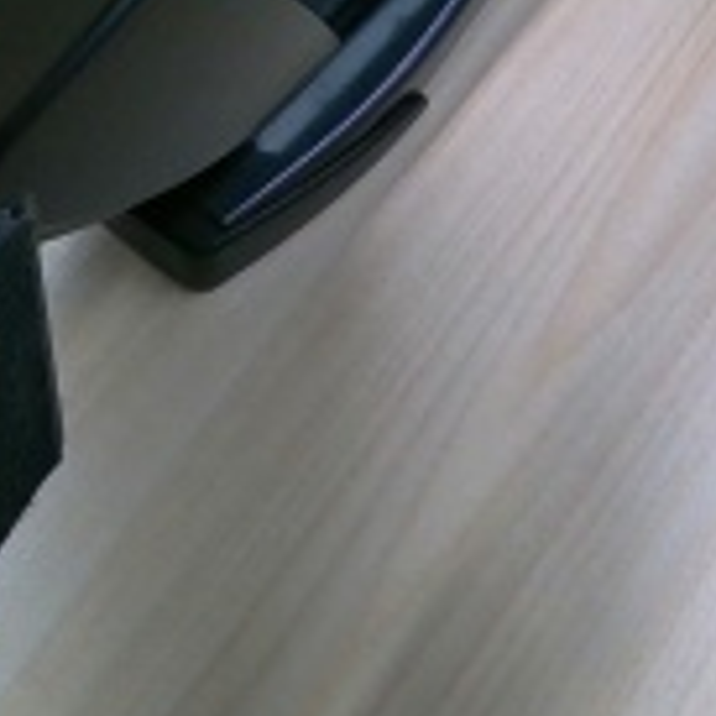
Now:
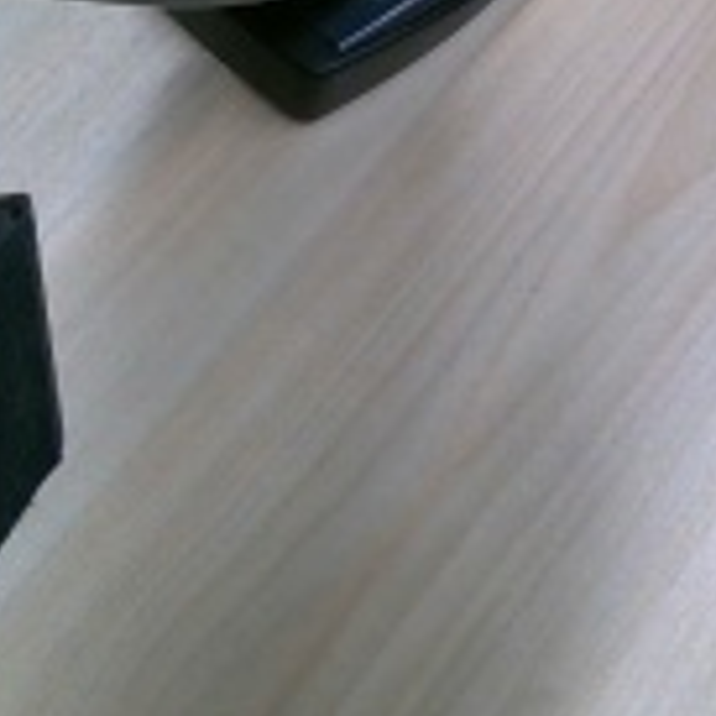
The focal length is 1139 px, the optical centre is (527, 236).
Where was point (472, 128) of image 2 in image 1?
[378, 279]
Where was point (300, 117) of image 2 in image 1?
[198, 287]
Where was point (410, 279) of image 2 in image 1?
[315, 445]
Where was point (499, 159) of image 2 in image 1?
[405, 310]
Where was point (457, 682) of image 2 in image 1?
out of view
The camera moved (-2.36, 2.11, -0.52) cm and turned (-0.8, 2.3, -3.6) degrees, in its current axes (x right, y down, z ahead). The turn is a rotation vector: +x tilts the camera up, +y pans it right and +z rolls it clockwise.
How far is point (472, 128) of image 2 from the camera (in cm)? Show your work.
Match in image 1: (378, 279)
Lens distortion: small
Without the rotation = (378, 279) rotated by (0.8, -2.3, 3.6) degrees = (329, 252)
Disparity in x = 329 - 472 = -143 px
Pixels from centre = 329 - 527 = -198 px
Depth = (focal length × move right - pixels from centre × move ahead) / disparity = (1139 × (-2.36) - (-198) × (-0.52)) / (-143) = (-2688.04 - 102.96) / (-143) = -2791 / (-143) = 19.5 cm
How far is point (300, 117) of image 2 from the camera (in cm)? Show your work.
Match in image 1: (198, 287)
Lens distortion: small
Without the rotation = (198, 287) rotated by (0.8, -2.3, 3.6) degrees = (146, 249)
Disparity in x = 146 - 300 = -154 px
Pixels from centre = 146 - 527 = -381 px
Depth = (focal length × move right - pixels from centre × move ahead) / disparity = (1139 × (-2.36) - (-381) × (-0.52)) / (-154) = (-2688.04 - 198.12) / (-154) = -2886.16 / (-154) = 18.7 cm
